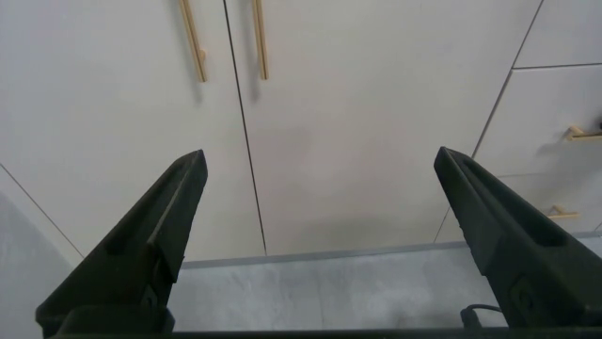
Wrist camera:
Is point <220, 228> or is point <229, 145> the farther one from the camera?
=> Point <220, 228>, by depth.
distance camera point <270, 104>
A rough figure will do.
=> 39 cm or so.
Which has the larger depth value, point <398, 204> or point <32, 94>?
=> My answer is point <398, 204>.
